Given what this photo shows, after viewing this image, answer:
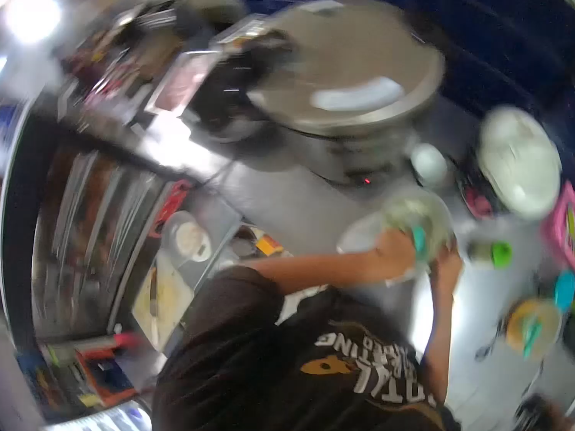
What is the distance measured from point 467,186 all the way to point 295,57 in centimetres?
50.3

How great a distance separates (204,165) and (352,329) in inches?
28.43

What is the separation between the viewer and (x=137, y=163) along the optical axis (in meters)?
0.653

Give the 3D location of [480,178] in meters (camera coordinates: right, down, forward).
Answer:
(0.415, -0.081, 0.380)

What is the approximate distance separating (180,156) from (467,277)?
1.039 m

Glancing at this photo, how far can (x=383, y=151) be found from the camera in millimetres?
455

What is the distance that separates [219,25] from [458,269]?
57.37 inches

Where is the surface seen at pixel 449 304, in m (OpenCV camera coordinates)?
(0.315, 0.175, 0.360)

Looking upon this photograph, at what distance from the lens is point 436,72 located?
28.1 cm

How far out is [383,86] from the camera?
289 mm

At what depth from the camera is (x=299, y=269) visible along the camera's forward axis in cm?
35.6

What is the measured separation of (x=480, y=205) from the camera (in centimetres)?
43.9

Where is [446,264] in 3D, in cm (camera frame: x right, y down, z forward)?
(31.0, 9.6, 38.1)

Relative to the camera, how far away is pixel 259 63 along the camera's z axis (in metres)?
0.360

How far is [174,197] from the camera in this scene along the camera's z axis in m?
0.752

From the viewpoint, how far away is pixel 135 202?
0.686m
